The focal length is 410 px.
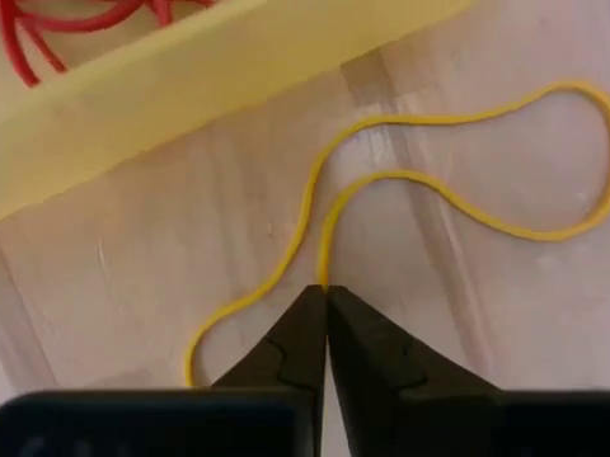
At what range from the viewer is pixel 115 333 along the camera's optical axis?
9.8cm

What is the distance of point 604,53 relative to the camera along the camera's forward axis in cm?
9.9

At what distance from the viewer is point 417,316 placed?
0.103 m

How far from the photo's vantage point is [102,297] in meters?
0.097

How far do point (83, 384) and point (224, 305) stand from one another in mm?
40

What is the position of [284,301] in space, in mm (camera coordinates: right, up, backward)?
(-5, -18, -100)

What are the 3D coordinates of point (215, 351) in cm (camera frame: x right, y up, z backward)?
(-2.2, -3.0, -10.0)

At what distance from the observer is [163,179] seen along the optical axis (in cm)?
9.7

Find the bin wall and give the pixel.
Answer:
(135, 103)

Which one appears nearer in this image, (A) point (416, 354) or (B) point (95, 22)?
(A) point (416, 354)

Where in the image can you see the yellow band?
[491,221]

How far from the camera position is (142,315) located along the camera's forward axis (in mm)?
98

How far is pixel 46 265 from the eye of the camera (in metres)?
0.096

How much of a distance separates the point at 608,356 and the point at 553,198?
0.146 feet

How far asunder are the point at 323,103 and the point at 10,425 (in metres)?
0.084

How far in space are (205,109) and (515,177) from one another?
76 millimetres

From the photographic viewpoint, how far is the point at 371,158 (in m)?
0.098

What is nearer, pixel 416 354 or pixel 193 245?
pixel 416 354

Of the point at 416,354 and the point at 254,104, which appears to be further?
the point at 254,104
